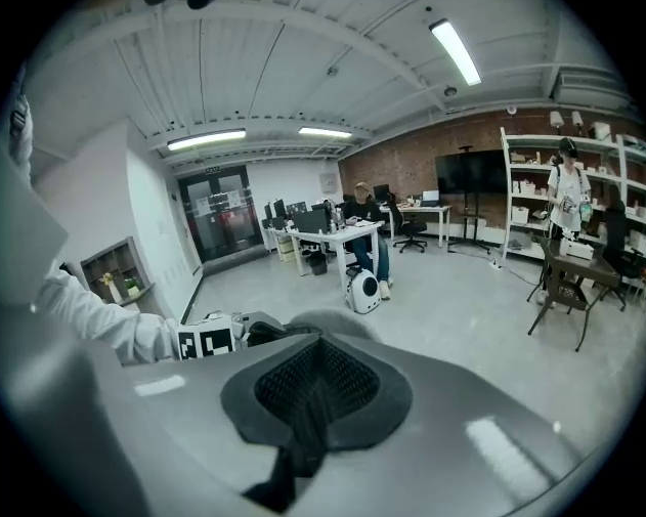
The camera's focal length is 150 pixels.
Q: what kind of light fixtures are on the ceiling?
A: long bright strip lights
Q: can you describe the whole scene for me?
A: it's a wide-angle view of a bright office with a white beamed ceiling and a pale shiny floor. one person sits at a desk near the middle while another stands by the white shelves on the right, near a dark table. a white sleeve and a black and white marker show on the left, with grey and black equipment in the foreground.
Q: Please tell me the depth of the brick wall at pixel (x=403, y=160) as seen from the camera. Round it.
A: I'd say 10 feet.
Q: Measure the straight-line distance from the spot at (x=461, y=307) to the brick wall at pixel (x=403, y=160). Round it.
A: 11 feet or so.
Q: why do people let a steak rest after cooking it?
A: resting helps the meat hold on to more of its juices when you cut it.
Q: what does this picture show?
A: a fisheye view of an office with desks, shelves and a couple of people, with grey and black gripper parts up close.
